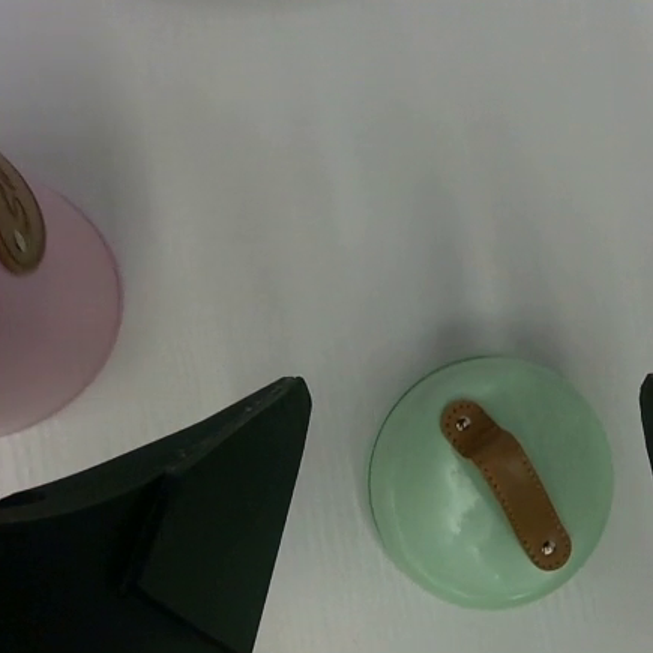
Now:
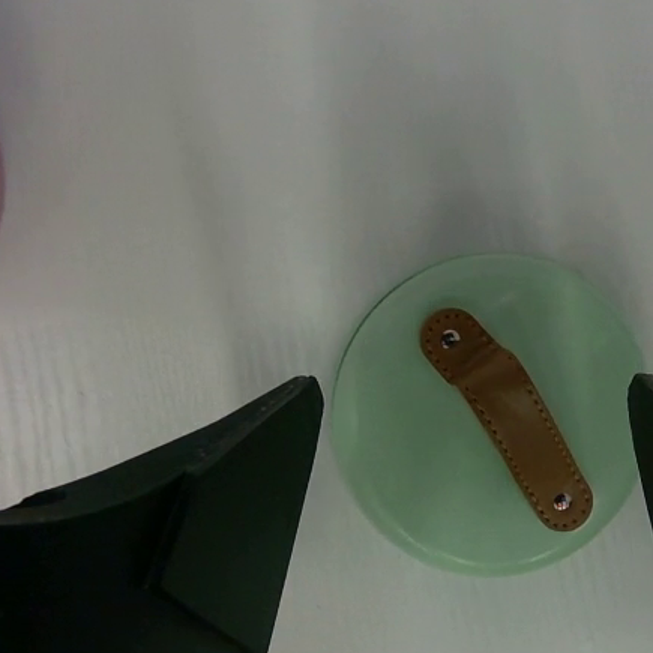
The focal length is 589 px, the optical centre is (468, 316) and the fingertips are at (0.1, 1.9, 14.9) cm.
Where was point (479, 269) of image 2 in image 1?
[482, 369]
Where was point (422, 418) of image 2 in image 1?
[441, 483]
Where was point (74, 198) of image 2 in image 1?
[171, 316]
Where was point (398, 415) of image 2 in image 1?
[423, 481]
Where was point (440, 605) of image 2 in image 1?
[452, 636]
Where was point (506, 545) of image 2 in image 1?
[505, 583]
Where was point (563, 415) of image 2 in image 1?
[549, 479]
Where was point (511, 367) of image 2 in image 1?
[510, 443]
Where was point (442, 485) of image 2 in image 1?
[456, 536]
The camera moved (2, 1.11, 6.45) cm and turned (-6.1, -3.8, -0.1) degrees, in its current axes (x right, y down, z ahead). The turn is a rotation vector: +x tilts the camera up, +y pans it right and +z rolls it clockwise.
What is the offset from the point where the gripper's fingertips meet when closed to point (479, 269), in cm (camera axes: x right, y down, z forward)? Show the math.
Same point in image 1: (482, 369)
Lens distortion: small
Without the rotation = (482, 369) rotated by (6.1, 3.8, 0.1) degrees = (521, 306)
Shift in x = 521 − 479 = 42 px
Pixels from centre = 521 − 468 = 53 px
Depth = (focal length × move right − pixels from centre × move ahead) / shift = (589 × 2 − 53 × 6.45) / 42 = (1178 − 341.85) / 42 = 836.15 / 42 = 19.9 cm
Right of the camera = (x − centre x) × depth / focal length = (479 − 468) × 19.9 / 589 = 0.4 cm
Down from the camera = (y − centre y) × depth / focal length = (269 − 316) × 19.9 / 589 = -1.6 cm
Offset = (right, down, depth) − fingertips = (0.4, -1.6, 19.9) − (0.1, 1.9, 14.9) = (0.3, -3.5, 5.0) cm
Between the fingers? no
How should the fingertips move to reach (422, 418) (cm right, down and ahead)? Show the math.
Same point in image 1: (441, 483)
Lens distortion: small
Without the rotation = (441, 483) rotated by (6.1, 3.8, 0.1) degrees = (480, 417)
Shift in x = 480 − 422 = 58 px
Pixels from centre = 480 − 468 = 12 px
Depth = (focal length × move right − pixels from centre × move ahead) / shift = (589 × 2 − 12 × 6.45) / 58 = (1178 − 77.4) / 58 = 1100.6 / 58 = 19.0 cm
Right of the camera = (x − centre x) × depth / focal length = (422 − 468) × 19.0 / 589 = -1.5 cm
Down from the camera = (y − centre y) × depth / focal length = (418 − 316) × 19.0 / 589 = 3.3 cm
Offset = (right, down, depth) − fingertips = (-1.5, 3.3, 19.0) − (0.1, 1.9, 14.9) = (-1.6, 1.4, 4.1) cm
Between the fingers? no
